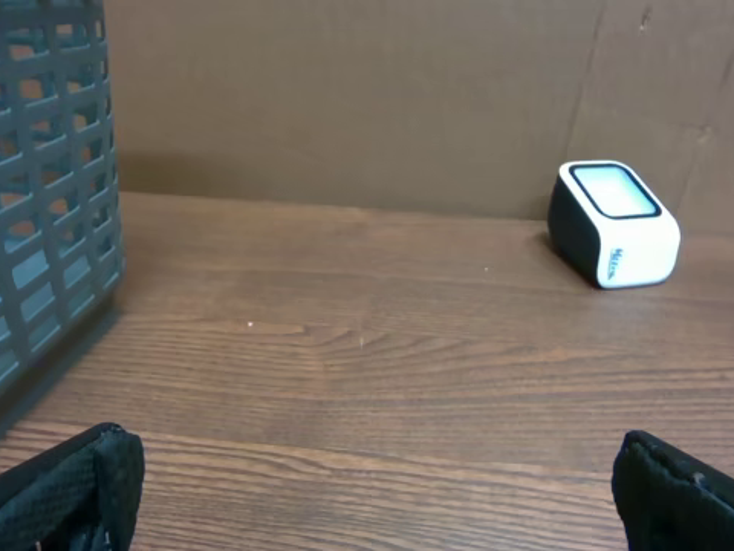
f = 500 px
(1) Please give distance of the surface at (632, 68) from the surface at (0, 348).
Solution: 604 mm
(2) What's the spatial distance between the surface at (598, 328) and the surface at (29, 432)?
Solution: 423 mm
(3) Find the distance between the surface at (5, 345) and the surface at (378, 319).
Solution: 256 mm
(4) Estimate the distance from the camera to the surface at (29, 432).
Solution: 304 mm
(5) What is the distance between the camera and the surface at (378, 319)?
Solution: 422 mm
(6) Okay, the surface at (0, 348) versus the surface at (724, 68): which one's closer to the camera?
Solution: The surface at (0, 348)
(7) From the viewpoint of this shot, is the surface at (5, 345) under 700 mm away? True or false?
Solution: True
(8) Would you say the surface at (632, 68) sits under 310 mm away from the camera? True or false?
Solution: False
